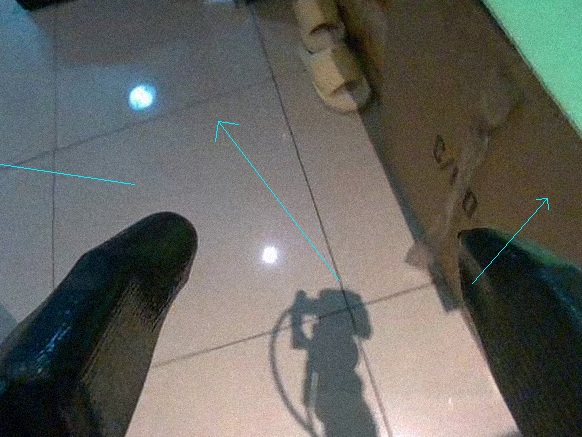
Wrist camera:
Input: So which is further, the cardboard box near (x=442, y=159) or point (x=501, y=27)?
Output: The cardboard box near (x=442, y=159)
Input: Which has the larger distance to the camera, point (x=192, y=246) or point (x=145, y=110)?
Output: Point (x=145, y=110)
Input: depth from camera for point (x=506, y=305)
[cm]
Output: 8.1cm
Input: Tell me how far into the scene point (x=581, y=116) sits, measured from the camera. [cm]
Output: 21.7cm
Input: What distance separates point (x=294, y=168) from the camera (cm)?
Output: 86.8cm
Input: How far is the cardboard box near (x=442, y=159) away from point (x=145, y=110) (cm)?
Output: 67.0cm
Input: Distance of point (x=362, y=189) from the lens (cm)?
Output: 83.8cm
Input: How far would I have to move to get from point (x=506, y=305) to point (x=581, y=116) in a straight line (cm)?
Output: 18.4cm
